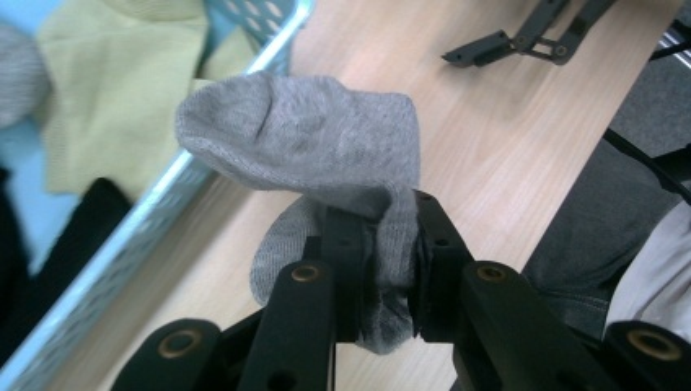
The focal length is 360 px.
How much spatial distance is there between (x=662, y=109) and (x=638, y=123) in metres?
0.088

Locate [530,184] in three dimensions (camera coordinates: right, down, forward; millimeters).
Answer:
(133, -8, 254)

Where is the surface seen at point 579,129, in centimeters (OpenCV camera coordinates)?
(17.4, -4.9, 26.2)

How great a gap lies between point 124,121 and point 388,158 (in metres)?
0.167

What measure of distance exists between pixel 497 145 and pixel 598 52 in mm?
113

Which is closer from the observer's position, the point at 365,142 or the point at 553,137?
the point at 365,142

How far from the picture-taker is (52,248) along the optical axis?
0.192 metres

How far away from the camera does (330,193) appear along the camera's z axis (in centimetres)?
9.7

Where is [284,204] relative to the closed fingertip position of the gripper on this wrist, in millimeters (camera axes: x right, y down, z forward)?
(-48, -2, 111)

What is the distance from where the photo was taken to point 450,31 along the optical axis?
0.808 feet

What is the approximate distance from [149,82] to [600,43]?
317mm

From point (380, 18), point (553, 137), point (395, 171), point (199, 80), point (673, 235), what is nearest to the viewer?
point (395, 171)

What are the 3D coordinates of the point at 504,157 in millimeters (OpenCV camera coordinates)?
(113, -28, 251)

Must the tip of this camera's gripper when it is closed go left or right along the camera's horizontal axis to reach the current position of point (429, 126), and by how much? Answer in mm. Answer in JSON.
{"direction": "right", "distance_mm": 48}

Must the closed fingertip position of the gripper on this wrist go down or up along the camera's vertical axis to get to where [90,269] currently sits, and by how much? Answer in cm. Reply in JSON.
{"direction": "down", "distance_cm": 1.9}

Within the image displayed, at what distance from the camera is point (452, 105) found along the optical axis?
0.245 meters

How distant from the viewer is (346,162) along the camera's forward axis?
0.105 meters

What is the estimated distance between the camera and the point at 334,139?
10.7 cm

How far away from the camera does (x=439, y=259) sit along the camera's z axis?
0.252ft

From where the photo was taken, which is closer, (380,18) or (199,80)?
(199,80)

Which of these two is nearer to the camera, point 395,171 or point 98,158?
point 395,171

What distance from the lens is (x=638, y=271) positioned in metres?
0.337

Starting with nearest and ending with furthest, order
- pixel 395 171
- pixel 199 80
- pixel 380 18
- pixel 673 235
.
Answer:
pixel 395 171 < pixel 199 80 < pixel 380 18 < pixel 673 235

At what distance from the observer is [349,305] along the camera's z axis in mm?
76

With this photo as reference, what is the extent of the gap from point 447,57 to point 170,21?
0.553 ft

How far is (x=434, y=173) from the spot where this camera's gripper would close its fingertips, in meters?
0.141

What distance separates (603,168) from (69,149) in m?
0.449
